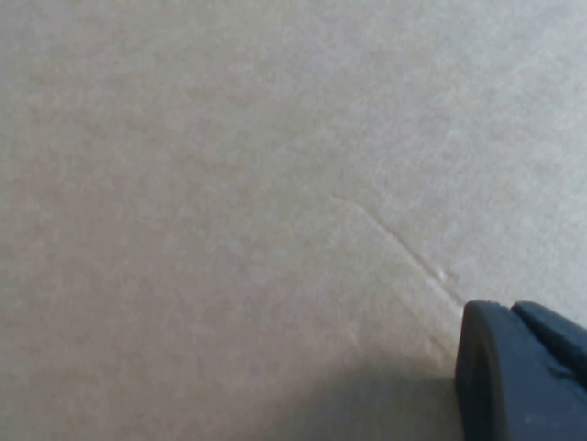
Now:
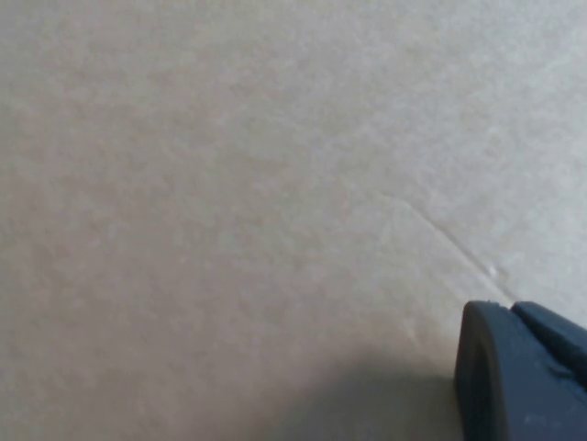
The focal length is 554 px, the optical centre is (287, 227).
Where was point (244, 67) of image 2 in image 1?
[204, 70]
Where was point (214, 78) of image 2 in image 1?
[172, 82]
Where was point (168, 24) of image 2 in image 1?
[130, 28]
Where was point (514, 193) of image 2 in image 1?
[470, 196]
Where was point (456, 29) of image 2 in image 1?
[422, 32]
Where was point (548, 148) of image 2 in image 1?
[509, 151]
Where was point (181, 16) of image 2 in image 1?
[144, 21]
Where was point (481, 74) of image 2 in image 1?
[444, 77]
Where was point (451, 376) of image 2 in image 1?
on the gripper
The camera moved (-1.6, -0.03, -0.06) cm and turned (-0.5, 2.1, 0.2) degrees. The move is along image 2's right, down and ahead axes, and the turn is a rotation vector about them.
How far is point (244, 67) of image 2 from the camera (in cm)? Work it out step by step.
In image 1: (204, 70)
Lens distortion: small
Corrected for the turn = (204, 70) rotated by (0.5, -2.1, -0.2) degrees = (182, 64)
Shift in x = 182 - 244 = -62 px
Pixels from centre = 182 - 287 = -105 px
Depth = (focal length · move right - pixels from centre · move ahead) / shift = (554 · (-1.6) - (-105) · (-0.06)) / (-62) = (-886.4 - 6.3) / (-62) = -892.7 / (-62) = 14.4 cm
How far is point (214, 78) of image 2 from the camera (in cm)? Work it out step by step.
In image 1: (172, 82)
Lens distortion: small
Corrected for the turn = (172, 82) rotated by (0.5, -2.1, -0.2) degrees = (150, 76)
Shift in x = 150 - 214 = -64 px
Pixels from centre = 150 - 287 = -137 px
Depth = (focal length · move right - pixels from centre · move ahead) / shift = (554 · (-1.6) - (-137) · (-0.06)) / (-64) = (-886.4 - 8.22) / (-64) = -894.62 / (-64) = 14.0 cm
